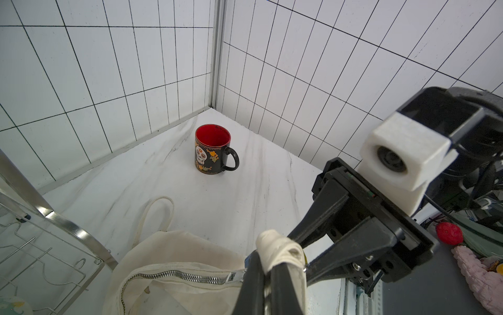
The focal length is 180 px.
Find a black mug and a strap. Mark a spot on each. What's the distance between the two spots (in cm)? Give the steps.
Black mug: at (213, 150), depth ~ 48.6 cm
Strap: at (165, 197), depth ~ 45.9 cm
Difference in the image plane ~ 16.8 cm
Depth difference = 48.6 - 45.9 = 2.7 cm
Total distance = sqrt(difference in the image plane**2 + depth difference**2) = sqrt(16.8**2 + 2.7**2) = 17.0 cm
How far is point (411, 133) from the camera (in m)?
0.089
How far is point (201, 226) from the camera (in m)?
0.440
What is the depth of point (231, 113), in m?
0.832
